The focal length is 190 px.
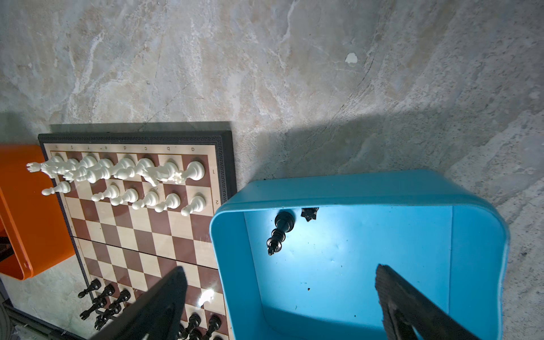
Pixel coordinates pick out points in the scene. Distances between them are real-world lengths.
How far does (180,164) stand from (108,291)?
0.25m

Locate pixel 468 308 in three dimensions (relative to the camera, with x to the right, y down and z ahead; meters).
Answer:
(0.134, 0.095, 0.136)

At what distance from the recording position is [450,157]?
0.14 meters

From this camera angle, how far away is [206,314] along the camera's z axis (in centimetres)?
24.5

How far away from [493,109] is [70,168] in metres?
0.41

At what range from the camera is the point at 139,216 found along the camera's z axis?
23.8 centimetres

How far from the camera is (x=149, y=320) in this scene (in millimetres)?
63

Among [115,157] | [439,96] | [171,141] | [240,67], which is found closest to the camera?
[439,96]

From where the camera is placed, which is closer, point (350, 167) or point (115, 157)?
point (350, 167)

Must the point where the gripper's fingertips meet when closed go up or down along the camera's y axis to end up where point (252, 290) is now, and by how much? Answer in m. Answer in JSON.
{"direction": "down", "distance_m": 0.077}

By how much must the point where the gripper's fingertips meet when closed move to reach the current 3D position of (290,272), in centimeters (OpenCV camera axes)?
(1.3, 5.6, 11.3)

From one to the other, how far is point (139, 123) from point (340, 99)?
0.734ft

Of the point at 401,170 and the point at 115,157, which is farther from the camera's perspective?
the point at 115,157

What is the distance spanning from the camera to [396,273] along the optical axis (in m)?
0.09

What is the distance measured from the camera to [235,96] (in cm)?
18.1

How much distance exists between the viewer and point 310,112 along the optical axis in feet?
0.54

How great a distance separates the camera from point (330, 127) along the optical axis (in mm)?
163

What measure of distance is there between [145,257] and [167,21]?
0.26 m

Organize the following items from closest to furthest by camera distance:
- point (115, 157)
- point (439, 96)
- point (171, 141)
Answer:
point (439, 96) < point (171, 141) < point (115, 157)

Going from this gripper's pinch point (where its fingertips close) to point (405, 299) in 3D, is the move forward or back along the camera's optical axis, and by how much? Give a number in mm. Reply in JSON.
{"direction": "back", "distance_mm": 17}

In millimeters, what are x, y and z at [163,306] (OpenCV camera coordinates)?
(-43, 49, 71)

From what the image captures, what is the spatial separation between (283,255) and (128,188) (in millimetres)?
201

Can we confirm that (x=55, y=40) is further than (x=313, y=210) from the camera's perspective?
Yes

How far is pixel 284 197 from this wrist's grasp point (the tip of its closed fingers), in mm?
53

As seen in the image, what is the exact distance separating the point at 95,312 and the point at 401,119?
52.6 cm

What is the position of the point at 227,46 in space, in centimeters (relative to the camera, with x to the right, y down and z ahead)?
(-4.7, -10.2, 17.2)

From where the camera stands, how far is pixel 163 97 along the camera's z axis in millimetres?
205
